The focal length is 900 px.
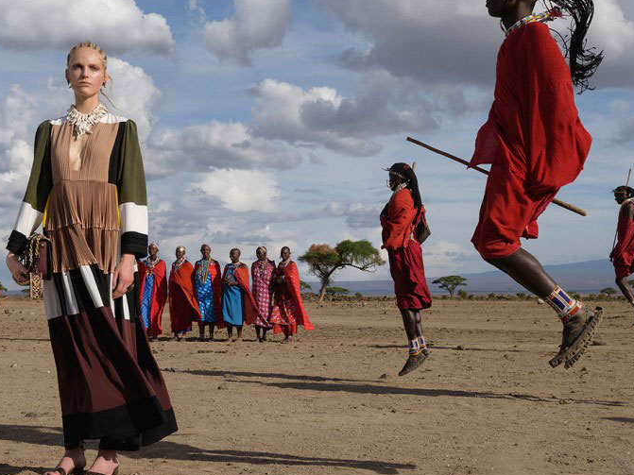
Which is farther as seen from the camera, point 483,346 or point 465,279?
point 465,279

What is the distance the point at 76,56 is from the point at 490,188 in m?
2.35

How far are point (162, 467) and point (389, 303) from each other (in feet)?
108

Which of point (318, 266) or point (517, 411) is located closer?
point (517, 411)

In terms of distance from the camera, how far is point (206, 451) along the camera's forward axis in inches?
223

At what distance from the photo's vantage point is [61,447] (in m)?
5.88

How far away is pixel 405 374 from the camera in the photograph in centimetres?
1015

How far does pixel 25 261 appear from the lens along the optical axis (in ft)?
16.0

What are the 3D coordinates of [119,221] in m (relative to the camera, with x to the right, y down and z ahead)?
(-1.06, -0.09, 4.89)

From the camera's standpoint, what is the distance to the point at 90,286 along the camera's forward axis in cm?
471

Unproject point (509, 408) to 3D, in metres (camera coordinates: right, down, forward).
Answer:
(1.59, 1.41, 7.41)

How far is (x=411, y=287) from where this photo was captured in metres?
9.83

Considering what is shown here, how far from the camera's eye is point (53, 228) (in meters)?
4.83

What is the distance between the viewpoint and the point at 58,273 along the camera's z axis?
478cm

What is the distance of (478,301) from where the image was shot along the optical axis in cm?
3568

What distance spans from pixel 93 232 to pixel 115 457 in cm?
122

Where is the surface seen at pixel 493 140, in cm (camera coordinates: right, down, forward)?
(95, -52, 480)

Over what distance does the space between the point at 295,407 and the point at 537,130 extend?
3922 mm

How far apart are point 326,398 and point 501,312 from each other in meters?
20.8

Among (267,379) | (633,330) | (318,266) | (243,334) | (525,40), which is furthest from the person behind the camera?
(318,266)

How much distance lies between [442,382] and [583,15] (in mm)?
5136

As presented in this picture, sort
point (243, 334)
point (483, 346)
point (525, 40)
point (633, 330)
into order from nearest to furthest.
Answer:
point (525, 40) < point (483, 346) < point (633, 330) < point (243, 334)

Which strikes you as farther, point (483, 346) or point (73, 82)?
point (483, 346)
